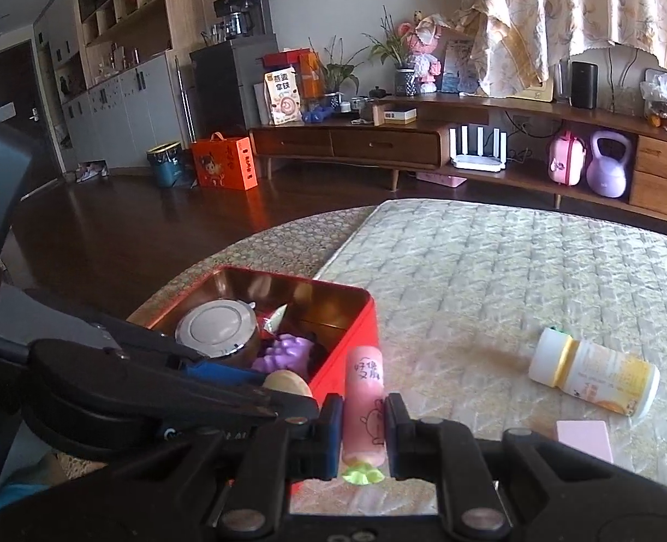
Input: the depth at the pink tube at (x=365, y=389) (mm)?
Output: 142 millimetres
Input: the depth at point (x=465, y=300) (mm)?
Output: 411 millimetres
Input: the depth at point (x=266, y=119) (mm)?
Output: 2260 millimetres
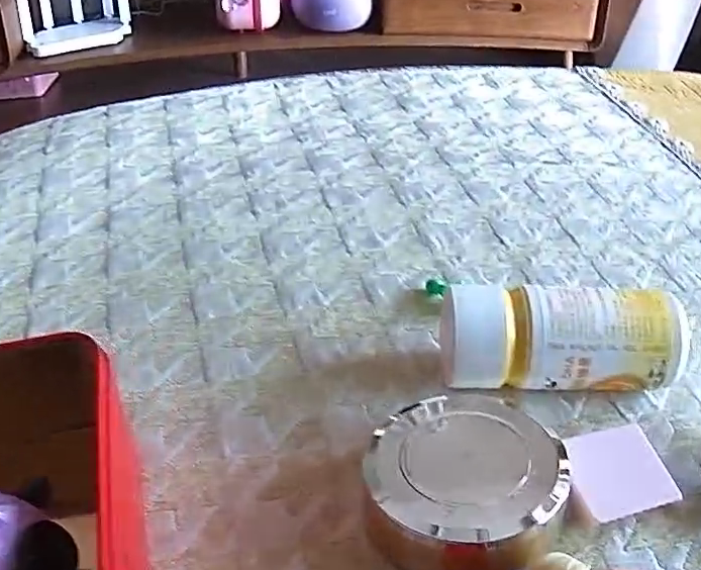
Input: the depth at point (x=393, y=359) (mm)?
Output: 346 millimetres
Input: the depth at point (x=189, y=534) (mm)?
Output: 269 millimetres
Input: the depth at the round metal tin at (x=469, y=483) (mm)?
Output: 254 millimetres
